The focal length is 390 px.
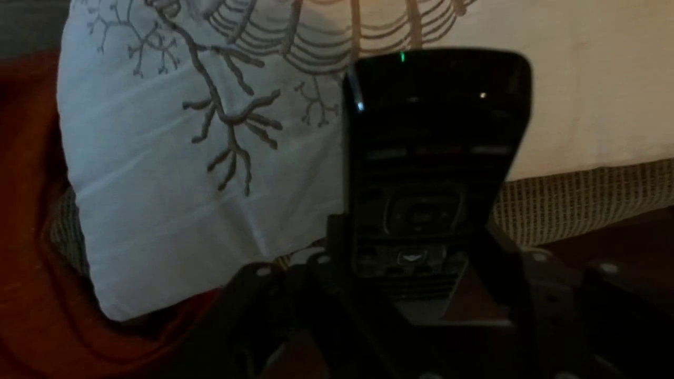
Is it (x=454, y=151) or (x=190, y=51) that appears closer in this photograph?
(x=454, y=151)

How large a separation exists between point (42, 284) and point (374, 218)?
1.138ft

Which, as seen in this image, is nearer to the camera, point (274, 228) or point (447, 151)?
point (447, 151)

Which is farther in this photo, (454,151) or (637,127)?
(637,127)

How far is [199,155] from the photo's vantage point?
221 millimetres

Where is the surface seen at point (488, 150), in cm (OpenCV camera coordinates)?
(4.1, -1.2, 10.6)

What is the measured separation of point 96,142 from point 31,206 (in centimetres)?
17.9

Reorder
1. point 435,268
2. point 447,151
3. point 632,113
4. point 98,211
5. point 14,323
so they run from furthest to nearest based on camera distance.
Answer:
point 14,323, point 98,211, point 632,113, point 435,268, point 447,151

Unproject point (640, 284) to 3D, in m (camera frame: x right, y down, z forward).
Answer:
(0.085, 0.026, 0.109)

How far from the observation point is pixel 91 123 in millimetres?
239

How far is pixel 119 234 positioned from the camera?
0.24m

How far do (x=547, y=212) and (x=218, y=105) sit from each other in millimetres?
242

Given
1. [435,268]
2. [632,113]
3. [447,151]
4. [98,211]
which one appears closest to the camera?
[447,151]

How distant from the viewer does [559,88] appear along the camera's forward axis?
0.669ft

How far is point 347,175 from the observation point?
115 mm

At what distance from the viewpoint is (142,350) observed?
14.27 inches

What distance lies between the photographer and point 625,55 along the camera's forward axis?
0.20 metres

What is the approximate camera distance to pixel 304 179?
225 millimetres

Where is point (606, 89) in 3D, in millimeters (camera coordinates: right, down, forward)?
(139, -54, 202)

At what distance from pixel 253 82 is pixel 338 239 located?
0.383 feet

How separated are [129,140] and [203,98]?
0.05 metres

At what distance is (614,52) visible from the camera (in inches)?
7.75

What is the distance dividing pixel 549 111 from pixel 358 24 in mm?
113
